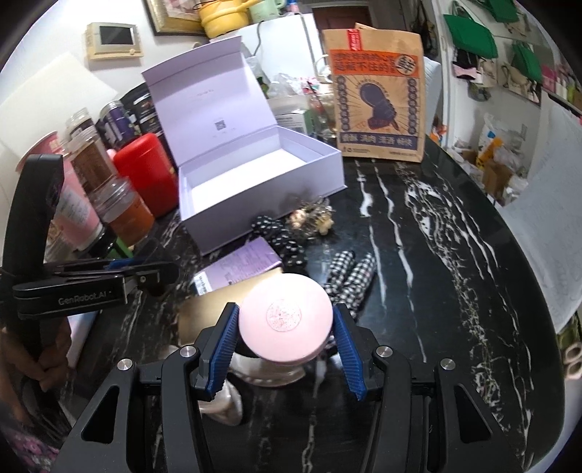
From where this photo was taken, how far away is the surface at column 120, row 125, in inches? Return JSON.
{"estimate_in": 12.0}

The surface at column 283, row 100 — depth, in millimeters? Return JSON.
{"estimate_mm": 431}

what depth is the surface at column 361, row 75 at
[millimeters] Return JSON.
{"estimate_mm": 255}

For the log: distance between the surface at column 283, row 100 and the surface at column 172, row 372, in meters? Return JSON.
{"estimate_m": 0.530}

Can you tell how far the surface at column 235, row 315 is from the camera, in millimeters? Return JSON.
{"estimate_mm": 110}

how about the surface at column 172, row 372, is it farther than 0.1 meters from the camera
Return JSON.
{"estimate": false}

